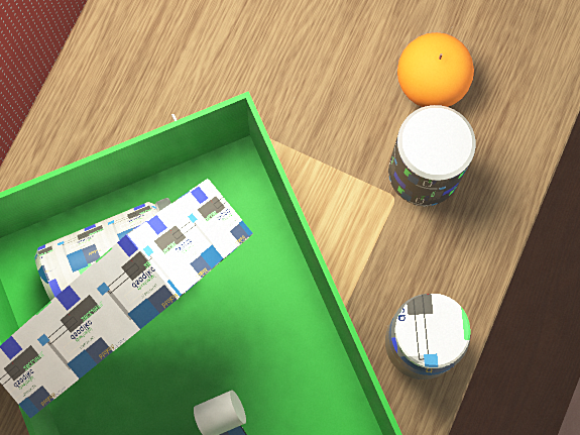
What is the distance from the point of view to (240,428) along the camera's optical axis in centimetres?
104.2

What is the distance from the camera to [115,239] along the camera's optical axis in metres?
1.078

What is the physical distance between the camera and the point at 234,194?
1165 millimetres

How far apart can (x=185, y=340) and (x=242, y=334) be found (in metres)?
0.058

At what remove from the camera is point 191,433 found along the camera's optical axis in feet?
3.639

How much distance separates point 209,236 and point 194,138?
207 millimetres

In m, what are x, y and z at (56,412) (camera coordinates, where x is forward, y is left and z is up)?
(1.114, 0.229, -0.191)

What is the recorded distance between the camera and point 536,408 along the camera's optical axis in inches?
75.75

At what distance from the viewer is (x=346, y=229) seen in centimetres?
116.0

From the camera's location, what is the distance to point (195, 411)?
3.341 feet

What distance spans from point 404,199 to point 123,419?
35.8cm

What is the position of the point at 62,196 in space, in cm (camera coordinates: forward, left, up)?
(111.2, 22.3, 2.1)

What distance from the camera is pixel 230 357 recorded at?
44.34 inches

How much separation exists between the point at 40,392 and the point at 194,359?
0.222 meters

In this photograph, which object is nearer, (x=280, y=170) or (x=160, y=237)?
(x=160, y=237)
